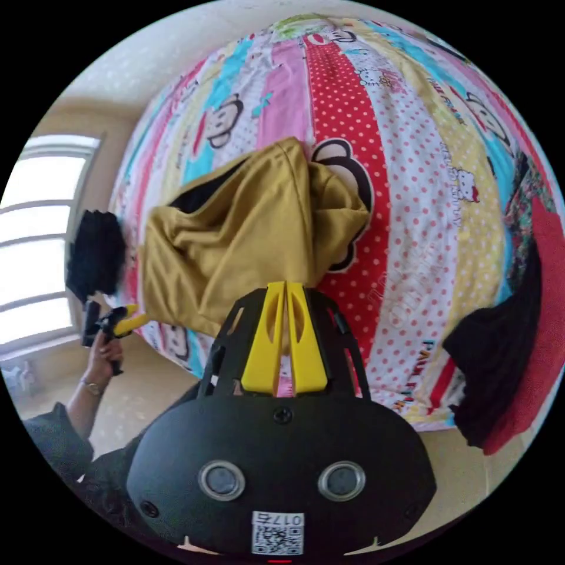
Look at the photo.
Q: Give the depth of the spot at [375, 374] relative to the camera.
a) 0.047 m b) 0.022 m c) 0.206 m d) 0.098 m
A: c) 0.206 m
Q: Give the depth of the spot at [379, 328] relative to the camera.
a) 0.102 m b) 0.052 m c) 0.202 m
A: c) 0.202 m
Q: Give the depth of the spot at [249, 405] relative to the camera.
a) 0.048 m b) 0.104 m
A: a) 0.048 m
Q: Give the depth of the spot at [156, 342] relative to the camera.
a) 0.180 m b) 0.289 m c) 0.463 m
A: c) 0.463 m
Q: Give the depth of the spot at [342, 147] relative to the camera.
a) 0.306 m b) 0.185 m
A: b) 0.185 m
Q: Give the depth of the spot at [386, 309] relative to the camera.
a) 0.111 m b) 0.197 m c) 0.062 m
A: b) 0.197 m
